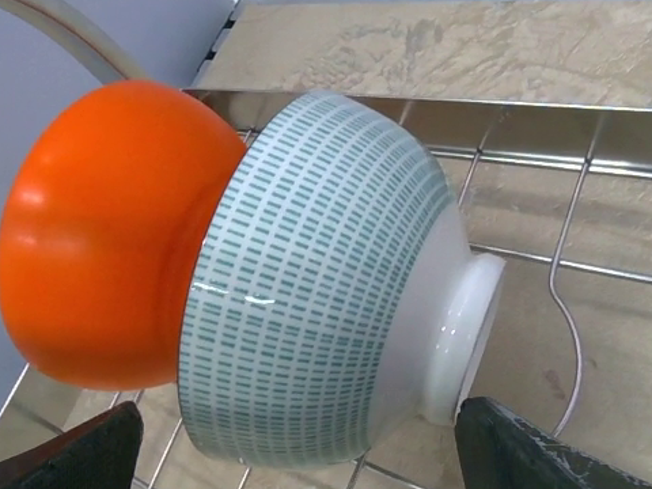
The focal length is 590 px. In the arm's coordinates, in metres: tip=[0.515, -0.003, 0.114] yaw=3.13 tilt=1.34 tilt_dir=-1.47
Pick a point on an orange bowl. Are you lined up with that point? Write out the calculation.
Orange bowl: at (132, 162)
Going straight down, the gripper lands at: (308, 409)
Gap right in the image ≈ -0.041 m
Gap up in the image ≈ 0.069 m
Image right, in the arm's axes = (cos(yaw), sin(yaw)) = (cos(3.13), sin(3.13)) = (-1.000, 0.012)
Image up, in the arm's axes = (-sin(yaw), cos(yaw)) = (-0.012, -1.000)
Move = gap right × image right + gap up × image up = -0.041 × (-1.000, 0.012) + 0.069 × (-0.012, -1.000) = (0.040, -0.069) m
Goal = tip + move = (0.515, -0.003) + (0.040, -0.069) = (0.555, -0.072) m
Length of the move = √(0.040² + (-0.069)²) = 0.080 m
Lined up (within 0.02 m)? 0.080 ≥ 0.02, so no
